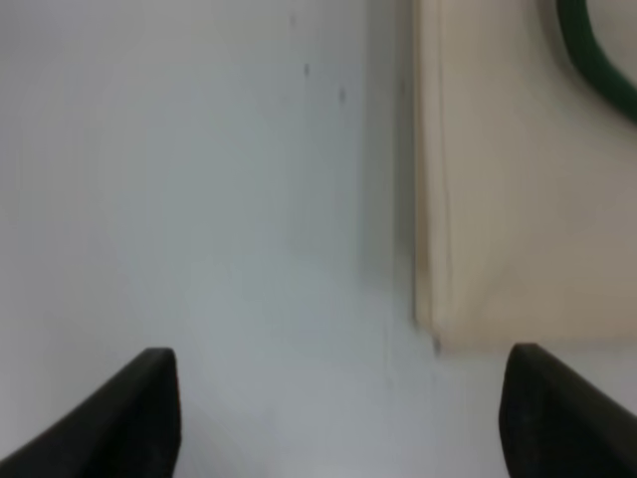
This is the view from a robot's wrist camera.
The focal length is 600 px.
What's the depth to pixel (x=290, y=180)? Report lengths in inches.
around 12.1 inches
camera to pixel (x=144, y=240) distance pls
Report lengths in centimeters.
around 31.5 centimeters
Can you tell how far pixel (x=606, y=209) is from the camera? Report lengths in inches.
around 11.7 inches
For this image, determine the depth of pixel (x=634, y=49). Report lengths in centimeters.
around 30.2 centimeters
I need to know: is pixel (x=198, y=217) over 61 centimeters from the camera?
no
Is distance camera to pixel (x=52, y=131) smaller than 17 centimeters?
no
